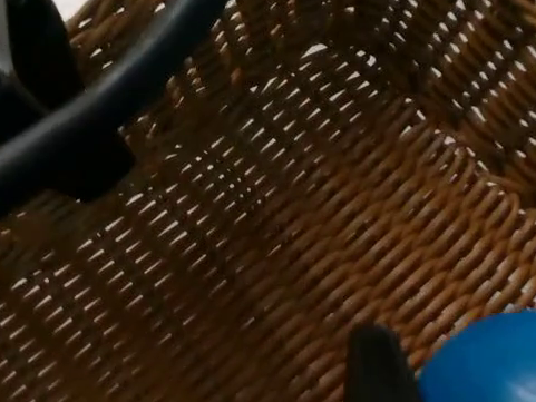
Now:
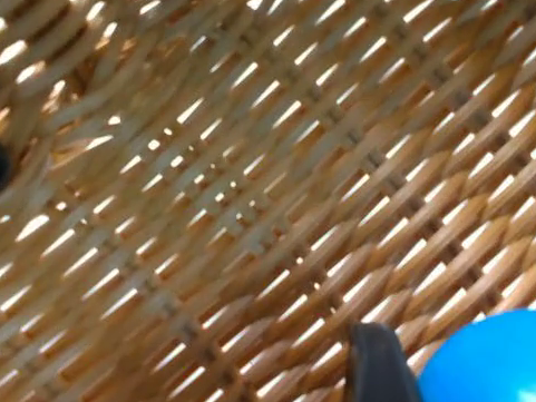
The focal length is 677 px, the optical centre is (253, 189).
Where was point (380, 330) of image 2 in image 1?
on the gripper
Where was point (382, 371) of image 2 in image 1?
on the gripper
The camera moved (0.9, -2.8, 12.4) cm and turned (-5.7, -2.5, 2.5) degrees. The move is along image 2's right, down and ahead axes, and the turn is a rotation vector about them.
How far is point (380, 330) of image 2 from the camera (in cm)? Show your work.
In image 1: it moves with the camera, so can't triangulate
Depth by eye ≈ 11.5 cm
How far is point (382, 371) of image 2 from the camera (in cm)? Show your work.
In image 1: it moves with the camera, so can't triangulate
Depth by eye ≈ 9.8 cm
